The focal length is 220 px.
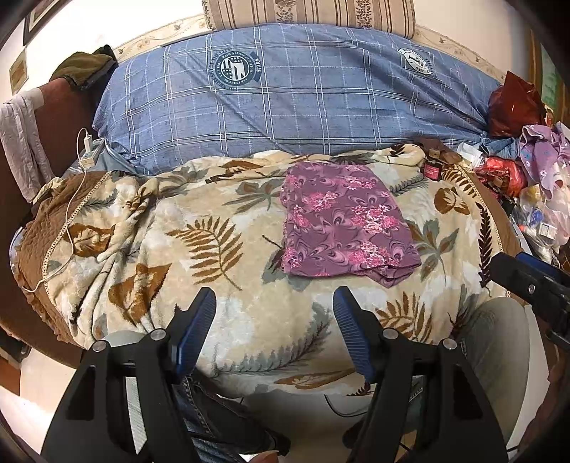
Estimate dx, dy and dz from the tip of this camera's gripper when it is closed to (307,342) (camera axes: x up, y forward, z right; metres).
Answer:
(-0.111, 0.135, 0.043)

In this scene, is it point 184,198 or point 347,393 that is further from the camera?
point 184,198

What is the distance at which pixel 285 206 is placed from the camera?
410mm

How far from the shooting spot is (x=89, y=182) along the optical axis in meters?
0.414

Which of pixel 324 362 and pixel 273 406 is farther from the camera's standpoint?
pixel 273 406

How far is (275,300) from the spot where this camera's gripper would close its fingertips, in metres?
0.180

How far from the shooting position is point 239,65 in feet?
1.558

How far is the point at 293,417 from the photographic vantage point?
0.459m

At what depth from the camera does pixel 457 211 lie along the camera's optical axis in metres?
0.346

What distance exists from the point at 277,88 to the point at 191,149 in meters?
0.299

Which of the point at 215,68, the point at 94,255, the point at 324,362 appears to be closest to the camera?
the point at 324,362

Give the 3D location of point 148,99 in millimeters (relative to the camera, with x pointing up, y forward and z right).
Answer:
(413, 500, -391)

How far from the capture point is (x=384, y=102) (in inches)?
19.60

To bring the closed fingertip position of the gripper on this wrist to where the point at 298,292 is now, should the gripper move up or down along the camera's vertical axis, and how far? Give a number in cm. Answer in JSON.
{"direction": "down", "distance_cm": 5.1}

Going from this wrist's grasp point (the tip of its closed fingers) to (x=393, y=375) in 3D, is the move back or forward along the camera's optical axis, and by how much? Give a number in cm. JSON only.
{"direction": "back", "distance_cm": 8.1}

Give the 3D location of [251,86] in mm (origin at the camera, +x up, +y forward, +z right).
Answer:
(403, 505, -65)

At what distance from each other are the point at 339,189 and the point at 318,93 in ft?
1.093

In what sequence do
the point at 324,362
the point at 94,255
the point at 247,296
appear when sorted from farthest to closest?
the point at 94,255 → the point at 247,296 → the point at 324,362

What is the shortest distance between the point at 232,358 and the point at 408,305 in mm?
267

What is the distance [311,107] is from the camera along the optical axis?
1.725 ft

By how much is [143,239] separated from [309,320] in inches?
13.98

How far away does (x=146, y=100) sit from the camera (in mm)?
501

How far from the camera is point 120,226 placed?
1.277 ft

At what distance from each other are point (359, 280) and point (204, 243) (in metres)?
0.267

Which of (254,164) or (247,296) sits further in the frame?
(254,164)

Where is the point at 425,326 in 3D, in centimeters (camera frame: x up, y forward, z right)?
(-14.1, 25.3, 22.8)

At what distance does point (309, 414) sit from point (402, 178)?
69.9cm
